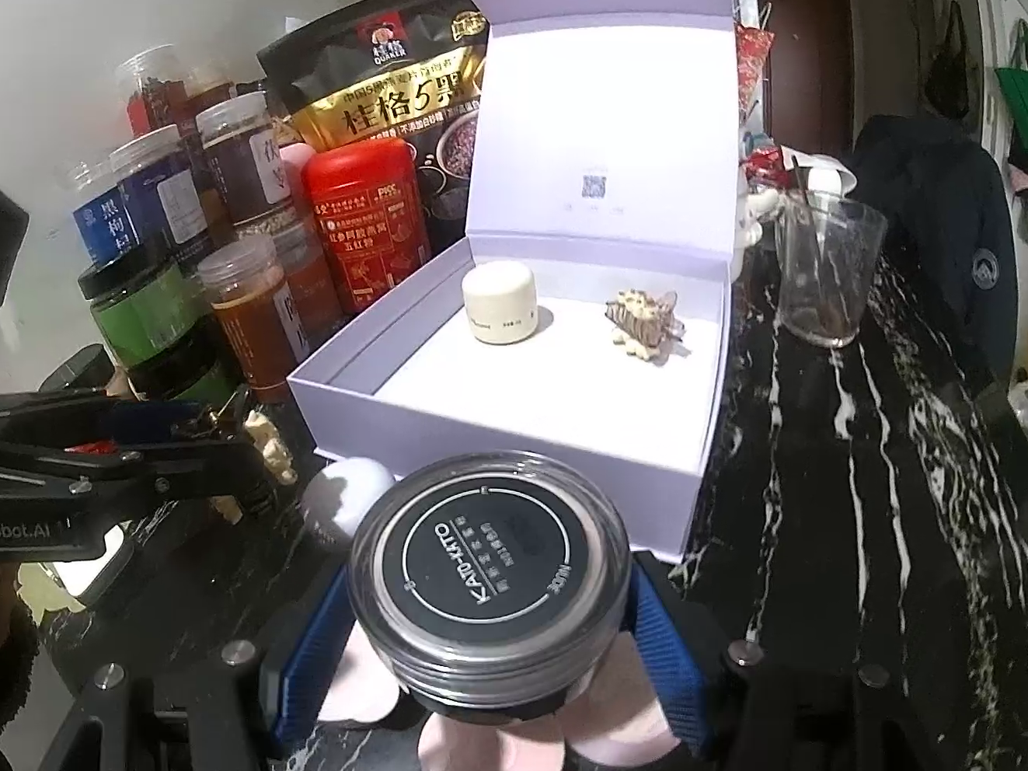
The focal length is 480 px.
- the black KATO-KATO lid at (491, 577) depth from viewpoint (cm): 10.0
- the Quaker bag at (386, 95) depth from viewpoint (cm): 36.9
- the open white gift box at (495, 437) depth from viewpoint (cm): 20.3
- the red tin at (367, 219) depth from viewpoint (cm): 36.0
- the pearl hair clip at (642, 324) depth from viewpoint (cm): 29.4
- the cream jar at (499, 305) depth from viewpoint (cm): 32.7
